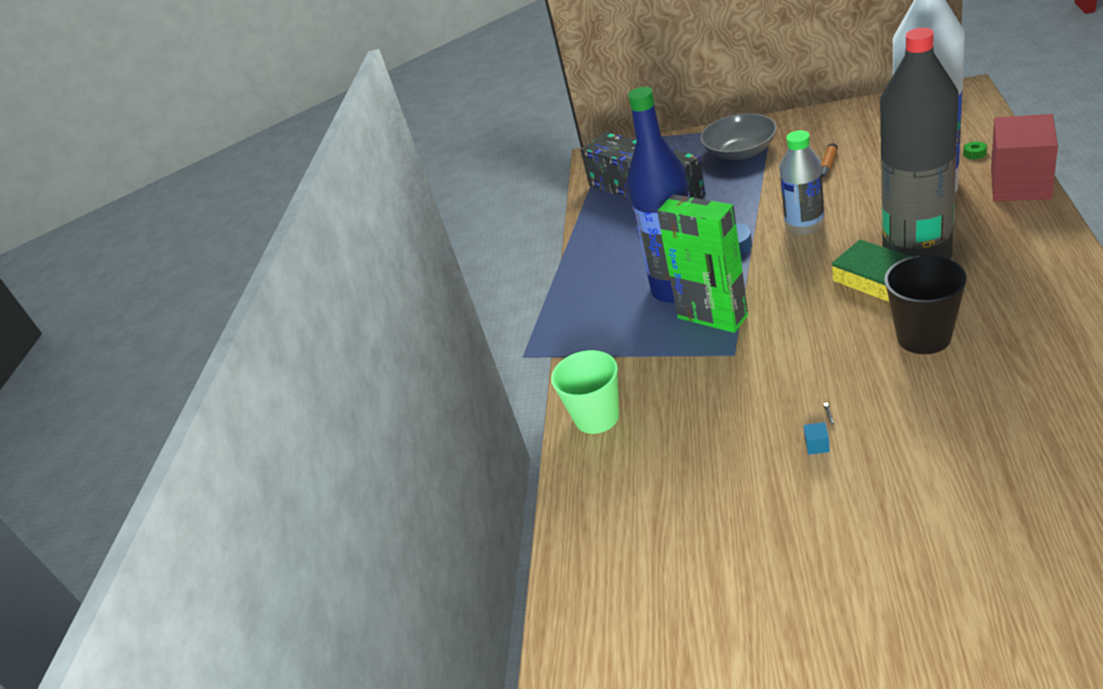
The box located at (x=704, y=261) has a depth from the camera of 1.173 m.
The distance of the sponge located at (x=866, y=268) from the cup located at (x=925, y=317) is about 0.161 m.
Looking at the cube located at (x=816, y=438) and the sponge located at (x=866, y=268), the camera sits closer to the cube.
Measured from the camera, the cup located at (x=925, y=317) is 1.071 m away.
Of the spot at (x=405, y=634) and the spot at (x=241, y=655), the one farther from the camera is the spot at (x=405, y=634).
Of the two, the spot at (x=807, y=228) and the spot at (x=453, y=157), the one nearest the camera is the spot at (x=807, y=228).
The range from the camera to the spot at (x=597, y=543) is 1.022 m.
